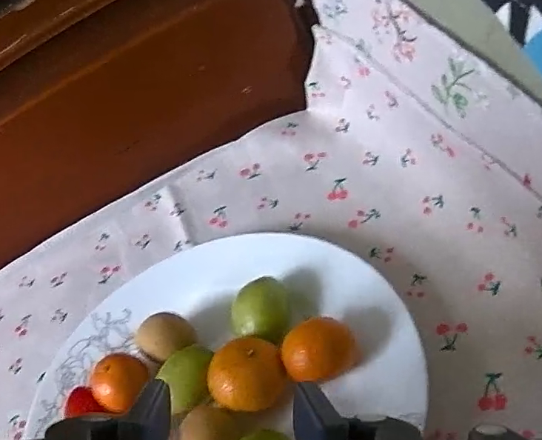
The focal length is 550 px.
In camera coordinates, the spot at pixel (169, 247) has a depth of 13.7 inches.
Relative to the camera, the spot at pixel (99, 258) sits at a depth of 14.4 inches.
The z-distance from the camera to the spot at pixel (431, 65) is 9.5 inches.
In the depth comparison of the spot at pixel (144, 298) and the spot at pixel (474, 105), the closer one is the spot at pixel (474, 105).
The camera sees the spot at pixel (268, 178) at a depth of 14.2 inches.
